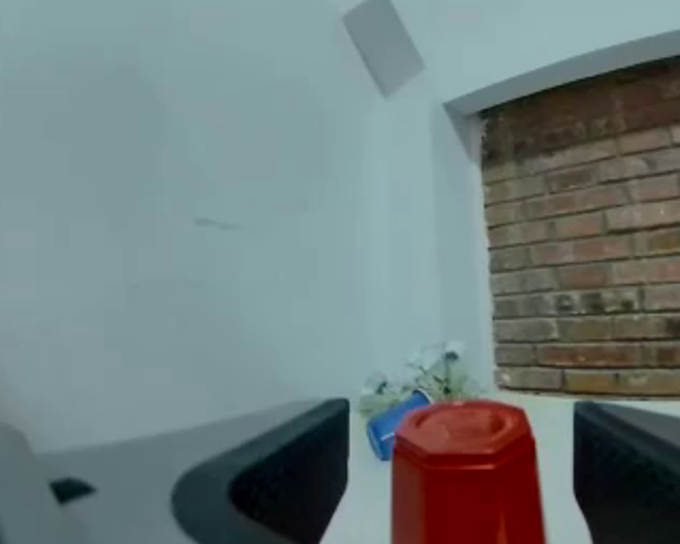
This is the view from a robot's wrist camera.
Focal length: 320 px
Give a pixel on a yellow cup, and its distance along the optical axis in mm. No yellow cup visible.
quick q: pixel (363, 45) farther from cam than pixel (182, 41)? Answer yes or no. Yes.
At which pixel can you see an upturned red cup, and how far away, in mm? (463, 523), 74 mm
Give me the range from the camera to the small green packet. Can't see any small green packet.
